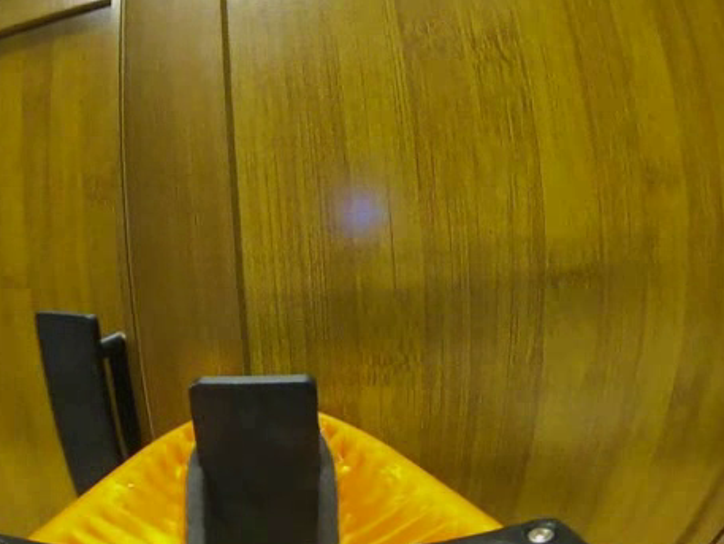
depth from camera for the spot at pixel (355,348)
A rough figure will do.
~17 centimeters
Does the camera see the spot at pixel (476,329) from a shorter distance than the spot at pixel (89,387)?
no
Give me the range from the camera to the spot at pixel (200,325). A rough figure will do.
~16 centimeters
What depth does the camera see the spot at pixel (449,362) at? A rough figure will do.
~18 centimeters
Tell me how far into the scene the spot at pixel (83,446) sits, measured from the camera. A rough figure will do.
~15 centimeters
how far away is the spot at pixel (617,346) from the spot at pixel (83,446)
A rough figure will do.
~20 centimeters
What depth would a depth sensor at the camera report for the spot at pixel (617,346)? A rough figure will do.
~18 centimeters
